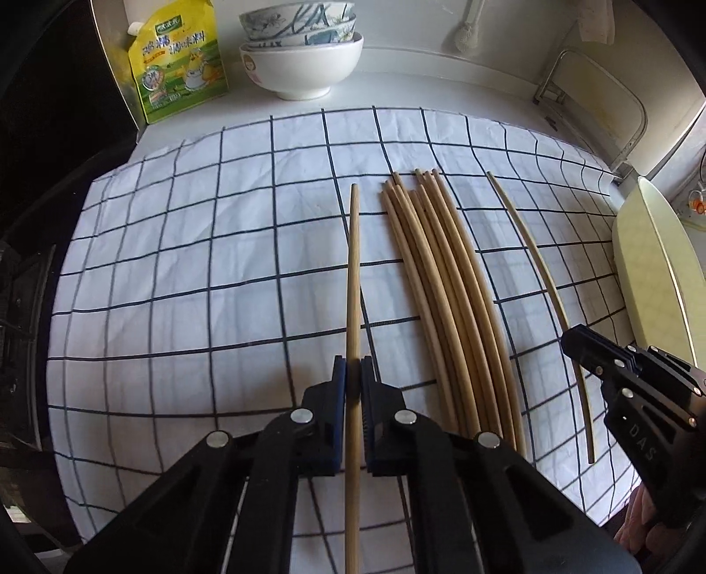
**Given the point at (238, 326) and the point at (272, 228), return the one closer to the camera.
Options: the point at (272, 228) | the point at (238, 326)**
the point at (238, 326)

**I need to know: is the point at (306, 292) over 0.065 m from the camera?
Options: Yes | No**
Yes

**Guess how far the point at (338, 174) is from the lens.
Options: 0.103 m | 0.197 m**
0.197 m

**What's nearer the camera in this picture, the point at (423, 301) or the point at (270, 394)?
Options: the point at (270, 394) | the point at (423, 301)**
the point at (270, 394)

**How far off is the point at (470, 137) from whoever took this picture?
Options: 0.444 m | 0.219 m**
0.219 m

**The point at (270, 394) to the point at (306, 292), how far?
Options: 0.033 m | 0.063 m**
0.063 m

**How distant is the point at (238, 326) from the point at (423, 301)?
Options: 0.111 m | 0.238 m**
0.111 m

